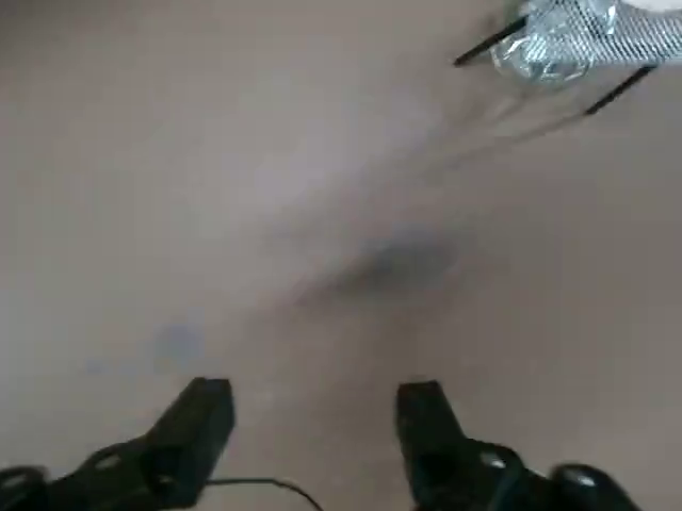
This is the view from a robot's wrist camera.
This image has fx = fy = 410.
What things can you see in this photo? A black two-jaw gripper, a thin black cable, a pale surface, and a shiny silver mesh-like object with thin black rods.
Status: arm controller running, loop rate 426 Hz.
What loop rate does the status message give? 426 Hz
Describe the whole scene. Two black gripper jaws reach in from the bottom over a pale, mostly bare surface with soft shadows, and a thin black cable curves between them. In the top right corner is a shiny silver object with a mesh-like texture, clear crinkled material and thin black rods.
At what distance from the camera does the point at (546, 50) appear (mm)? 197
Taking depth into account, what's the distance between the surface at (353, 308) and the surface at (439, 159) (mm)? 143
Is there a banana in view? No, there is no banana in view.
